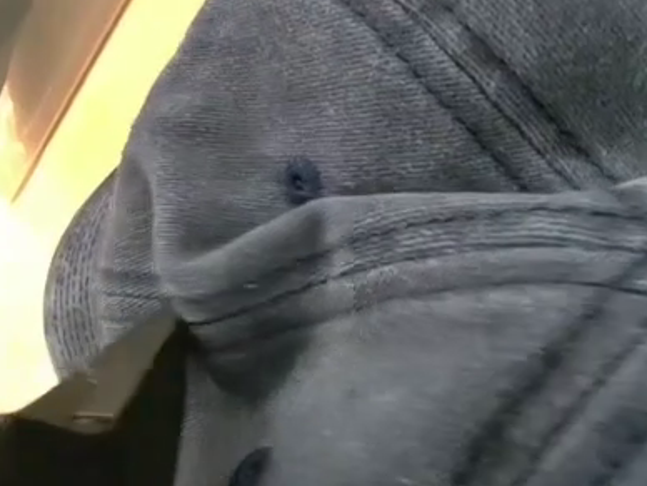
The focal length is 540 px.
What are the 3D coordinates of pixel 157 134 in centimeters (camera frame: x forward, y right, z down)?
(10.9, -3.4, -2.2)

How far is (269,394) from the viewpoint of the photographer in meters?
0.10

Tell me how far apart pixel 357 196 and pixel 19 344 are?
258 millimetres

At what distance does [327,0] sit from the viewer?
96 mm

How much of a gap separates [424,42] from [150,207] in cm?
6.2

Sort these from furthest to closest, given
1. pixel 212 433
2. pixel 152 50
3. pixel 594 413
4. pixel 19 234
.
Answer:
pixel 19 234 > pixel 152 50 > pixel 212 433 > pixel 594 413

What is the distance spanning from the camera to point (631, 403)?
0.08 meters

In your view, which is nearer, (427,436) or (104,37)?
(427,436)

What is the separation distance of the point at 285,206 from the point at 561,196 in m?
0.05

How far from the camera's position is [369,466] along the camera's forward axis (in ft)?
0.28

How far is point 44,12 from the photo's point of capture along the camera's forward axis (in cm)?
26.0

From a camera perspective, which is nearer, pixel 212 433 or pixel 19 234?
pixel 212 433

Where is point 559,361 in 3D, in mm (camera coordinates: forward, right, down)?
(82, 36, 18)

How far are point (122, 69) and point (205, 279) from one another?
0.577 ft

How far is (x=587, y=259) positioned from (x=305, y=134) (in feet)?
0.17

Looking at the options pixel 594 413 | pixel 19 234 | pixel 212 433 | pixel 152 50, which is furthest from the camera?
pixel 19 234

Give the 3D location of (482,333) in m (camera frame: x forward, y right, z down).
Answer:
(0.085, 0.025, 0.014)

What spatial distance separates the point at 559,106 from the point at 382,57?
0.101 feet

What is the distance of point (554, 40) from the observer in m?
0.09

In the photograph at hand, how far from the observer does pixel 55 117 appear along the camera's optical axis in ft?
0.85

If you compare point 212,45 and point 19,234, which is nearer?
point 212,45

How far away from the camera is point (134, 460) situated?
7.3cm

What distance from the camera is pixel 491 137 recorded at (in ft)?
0.30
